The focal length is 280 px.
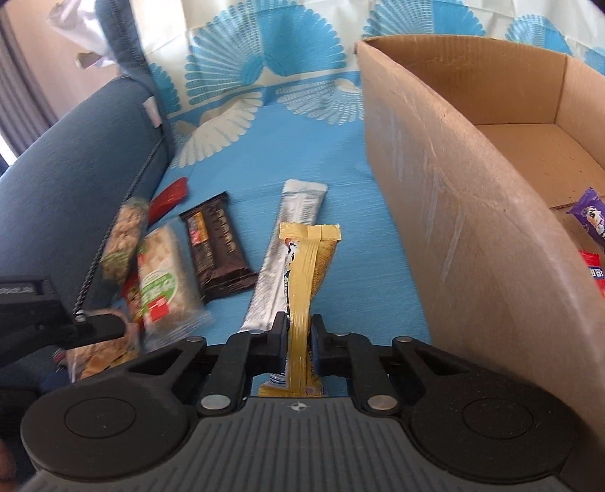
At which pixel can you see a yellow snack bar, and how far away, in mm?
(304, 271), 130 mm

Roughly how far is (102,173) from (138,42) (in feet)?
0.966

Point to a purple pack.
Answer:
[590,218]

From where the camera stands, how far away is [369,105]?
0.676 feet

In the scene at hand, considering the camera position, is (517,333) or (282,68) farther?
(282,68)

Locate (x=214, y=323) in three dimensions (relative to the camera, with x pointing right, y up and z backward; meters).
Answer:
(-0.063, -0.052, -0.199)

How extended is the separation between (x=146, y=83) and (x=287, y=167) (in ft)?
1.052

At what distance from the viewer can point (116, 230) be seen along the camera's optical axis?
21.8cm

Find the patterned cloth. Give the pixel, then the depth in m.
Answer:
[264,125], 0.372 m

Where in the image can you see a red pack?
(595, 268)

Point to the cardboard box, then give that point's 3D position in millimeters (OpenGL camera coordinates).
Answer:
[472, 211], at (59, 14, -83)

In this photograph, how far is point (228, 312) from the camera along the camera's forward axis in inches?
8.01

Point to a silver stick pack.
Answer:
(282,253)

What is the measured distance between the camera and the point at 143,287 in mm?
202

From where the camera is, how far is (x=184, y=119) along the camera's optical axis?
426 mm

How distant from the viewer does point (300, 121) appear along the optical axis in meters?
0.359

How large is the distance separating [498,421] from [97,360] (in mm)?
196

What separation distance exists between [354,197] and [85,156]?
296 mm

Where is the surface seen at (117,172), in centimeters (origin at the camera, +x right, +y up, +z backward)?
(-22.5, 10.0, -28.8)

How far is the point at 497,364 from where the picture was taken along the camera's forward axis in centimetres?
7.5

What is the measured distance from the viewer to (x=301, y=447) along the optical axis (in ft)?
0.142

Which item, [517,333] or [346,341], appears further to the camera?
[346,341]

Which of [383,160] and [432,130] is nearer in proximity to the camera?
[432,130]
